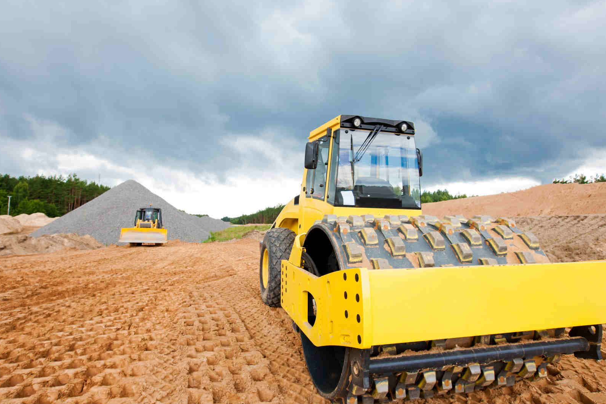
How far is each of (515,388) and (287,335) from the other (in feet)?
6.85

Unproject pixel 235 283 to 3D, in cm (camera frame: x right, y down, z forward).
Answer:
(-133, 159, 659)

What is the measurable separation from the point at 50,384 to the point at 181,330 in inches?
52.8

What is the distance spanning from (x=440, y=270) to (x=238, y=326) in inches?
115

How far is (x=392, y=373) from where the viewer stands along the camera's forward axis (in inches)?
69.5

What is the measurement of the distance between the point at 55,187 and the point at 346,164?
76.1m

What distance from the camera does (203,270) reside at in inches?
329

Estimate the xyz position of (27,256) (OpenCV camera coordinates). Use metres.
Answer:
(-9.87, 1.95, 11.96)

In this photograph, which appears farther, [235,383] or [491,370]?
[235,383]

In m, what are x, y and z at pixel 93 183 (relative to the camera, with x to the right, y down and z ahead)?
(-43.00, -3.79, 68.21)

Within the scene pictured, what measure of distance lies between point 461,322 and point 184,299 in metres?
4.54

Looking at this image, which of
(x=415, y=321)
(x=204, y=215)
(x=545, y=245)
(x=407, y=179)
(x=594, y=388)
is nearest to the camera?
(x=415, y=321)

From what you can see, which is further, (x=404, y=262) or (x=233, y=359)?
(x=233, y=359)

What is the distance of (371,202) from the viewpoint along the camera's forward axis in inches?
141

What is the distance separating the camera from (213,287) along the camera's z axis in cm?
622

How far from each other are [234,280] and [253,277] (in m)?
0.48

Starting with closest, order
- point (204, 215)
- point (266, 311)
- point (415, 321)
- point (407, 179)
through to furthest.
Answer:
point (415, 321), point (407, 179), point (266, 311), point (204, 215)

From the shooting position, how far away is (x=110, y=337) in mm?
3502

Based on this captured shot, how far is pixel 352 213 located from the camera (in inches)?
135

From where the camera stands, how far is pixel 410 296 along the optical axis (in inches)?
63.8

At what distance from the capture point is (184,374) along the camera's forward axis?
2.74 metres

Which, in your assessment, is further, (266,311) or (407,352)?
(266,311)

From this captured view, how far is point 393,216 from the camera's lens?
2515 millimetres
